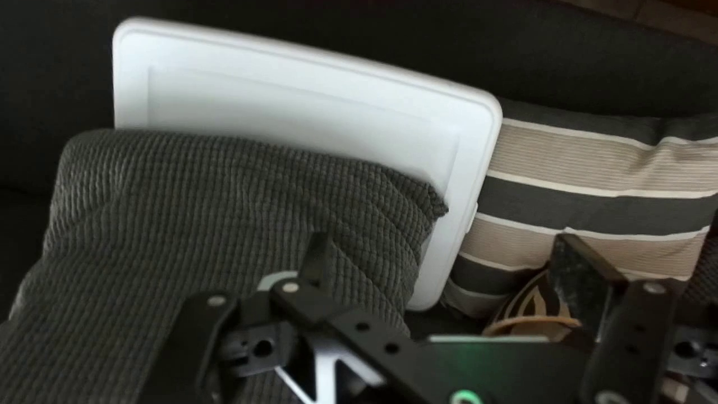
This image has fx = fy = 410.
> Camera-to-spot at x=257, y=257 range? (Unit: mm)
488mm
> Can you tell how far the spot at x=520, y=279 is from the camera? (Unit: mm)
739mm
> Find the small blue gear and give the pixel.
Not in frame
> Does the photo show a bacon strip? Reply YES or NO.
NO
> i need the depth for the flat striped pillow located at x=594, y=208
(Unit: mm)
645mm
